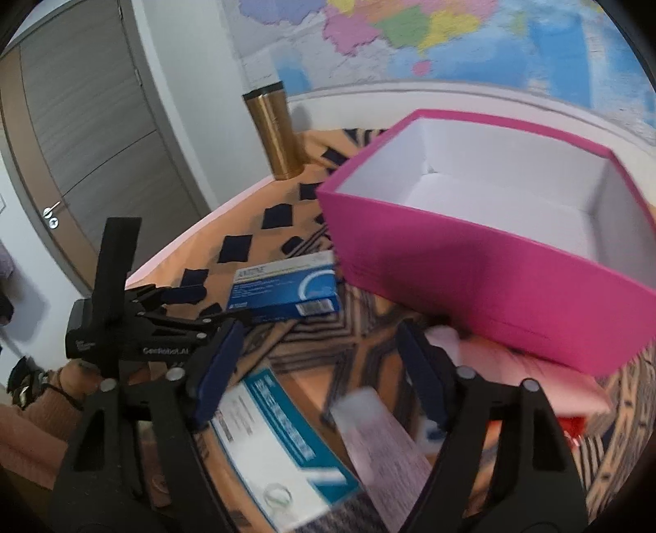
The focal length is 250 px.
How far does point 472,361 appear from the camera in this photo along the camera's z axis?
0.506 ft

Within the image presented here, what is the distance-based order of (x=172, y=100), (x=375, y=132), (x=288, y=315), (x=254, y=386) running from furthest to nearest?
1. (x=172, y=100)
2. (x=375, y=132)
3. (x=288, y=315)
4. (x=254, y=386)

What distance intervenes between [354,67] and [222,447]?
0.550 m

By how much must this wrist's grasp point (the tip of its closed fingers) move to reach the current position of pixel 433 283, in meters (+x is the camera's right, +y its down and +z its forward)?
(0.079, -0.019, 0.034)

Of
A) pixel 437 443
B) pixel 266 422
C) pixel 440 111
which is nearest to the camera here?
pixel 437 443

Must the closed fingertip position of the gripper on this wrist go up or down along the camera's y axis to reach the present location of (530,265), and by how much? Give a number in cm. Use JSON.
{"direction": "up", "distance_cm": 3.2}

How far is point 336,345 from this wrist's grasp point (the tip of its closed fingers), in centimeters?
8.2

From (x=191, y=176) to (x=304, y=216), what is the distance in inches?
47.08

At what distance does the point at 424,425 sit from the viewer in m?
0.126

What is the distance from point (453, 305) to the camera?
0.163 metres

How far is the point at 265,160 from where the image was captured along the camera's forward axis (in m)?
0.776

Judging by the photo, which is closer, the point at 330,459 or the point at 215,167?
the point at 330,459

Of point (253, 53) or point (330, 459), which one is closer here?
point (330, 459)

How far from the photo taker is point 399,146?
0.267m

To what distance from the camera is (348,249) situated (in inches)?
8.07

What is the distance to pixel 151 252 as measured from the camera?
3.906ft

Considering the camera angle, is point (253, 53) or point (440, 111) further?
point (253, 53)

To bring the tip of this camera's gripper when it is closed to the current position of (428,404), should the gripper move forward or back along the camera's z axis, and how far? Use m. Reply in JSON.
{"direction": "back", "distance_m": 0.061}

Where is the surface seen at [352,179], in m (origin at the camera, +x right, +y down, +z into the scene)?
(0.030, -0.069, 0.215)

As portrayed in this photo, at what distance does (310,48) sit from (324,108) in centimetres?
14.3

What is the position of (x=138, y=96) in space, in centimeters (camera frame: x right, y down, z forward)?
(-91.9, -82.3, 83.9)

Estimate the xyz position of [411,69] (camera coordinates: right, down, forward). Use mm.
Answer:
(149, -300, 299)

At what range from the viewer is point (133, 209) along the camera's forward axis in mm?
1045

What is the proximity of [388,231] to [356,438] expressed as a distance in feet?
0.429

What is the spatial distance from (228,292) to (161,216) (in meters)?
1.211

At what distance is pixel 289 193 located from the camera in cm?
43.7

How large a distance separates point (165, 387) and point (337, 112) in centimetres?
53.5
